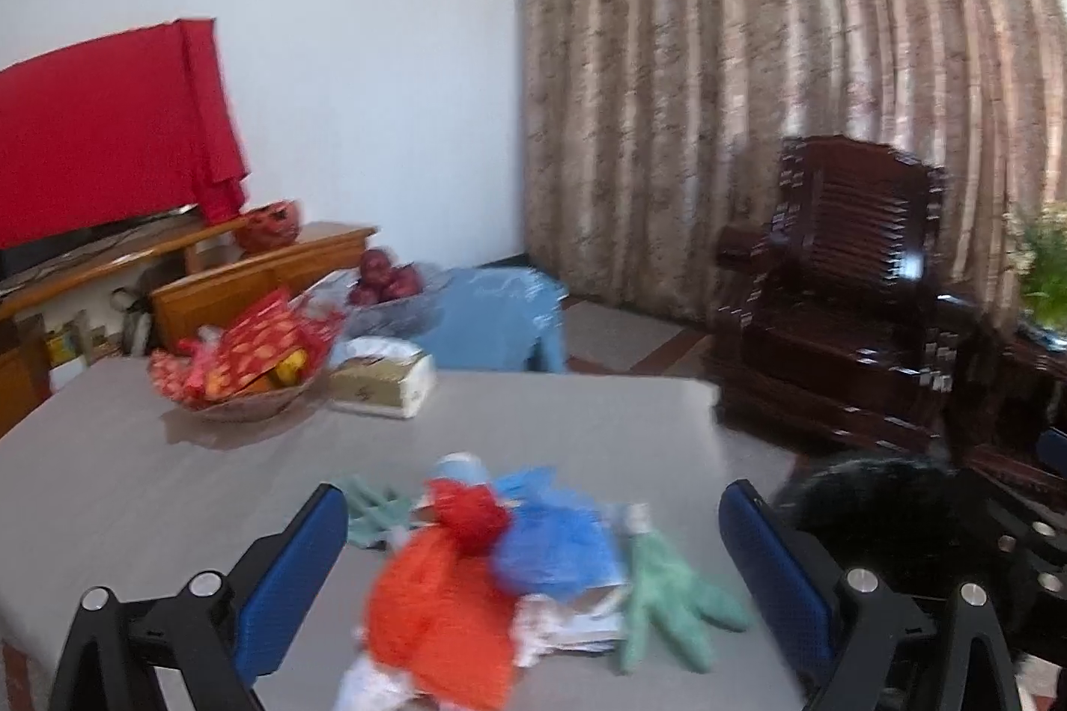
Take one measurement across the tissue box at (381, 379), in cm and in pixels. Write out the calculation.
Real span ≈ 10.0 cm
Endpoints: (377, 414), (387, 338)
Apparent span = √((387 − 377)² + (414 − 338)²) = 77 px
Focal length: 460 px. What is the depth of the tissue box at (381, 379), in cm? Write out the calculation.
Depth = focal length × real span / apparent span = 460 × 10.0 / 77 = 59.7 cm
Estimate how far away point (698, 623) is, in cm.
27.6
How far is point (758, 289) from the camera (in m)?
1.26
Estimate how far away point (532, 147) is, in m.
2.48
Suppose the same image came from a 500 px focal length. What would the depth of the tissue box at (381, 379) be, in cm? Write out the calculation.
Depth = focal length × real span / apparent span = 500 × 10.0 / 77 = 64.9 cm
